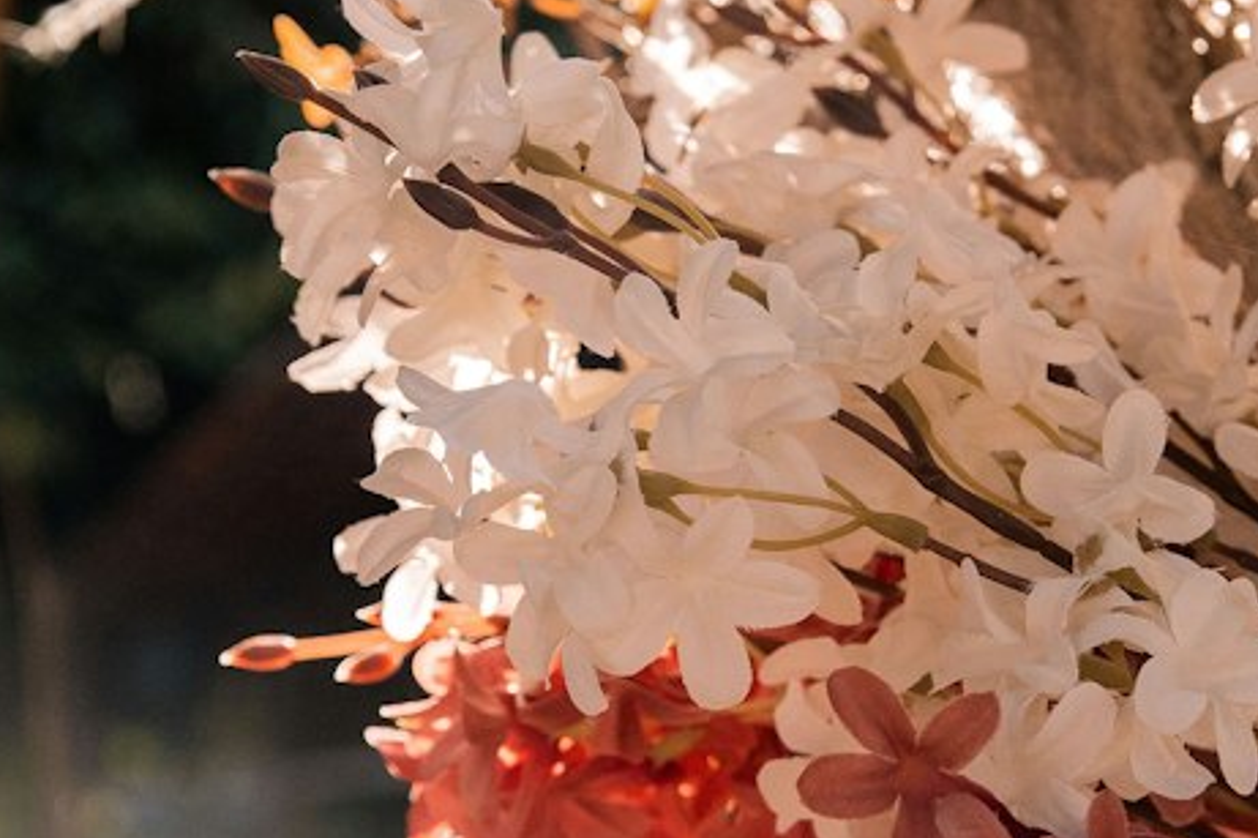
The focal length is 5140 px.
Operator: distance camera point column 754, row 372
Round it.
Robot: Estimated at 30 inches.
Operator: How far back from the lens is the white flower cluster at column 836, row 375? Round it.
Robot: It's about 31 inches away.
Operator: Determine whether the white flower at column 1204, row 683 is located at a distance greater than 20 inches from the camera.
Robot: Yes.
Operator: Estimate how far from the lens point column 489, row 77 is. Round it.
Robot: That's 31 inches.
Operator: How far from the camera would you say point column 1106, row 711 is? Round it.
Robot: Roughly 31 inches.
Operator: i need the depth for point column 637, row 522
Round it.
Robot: That's 31 inches.
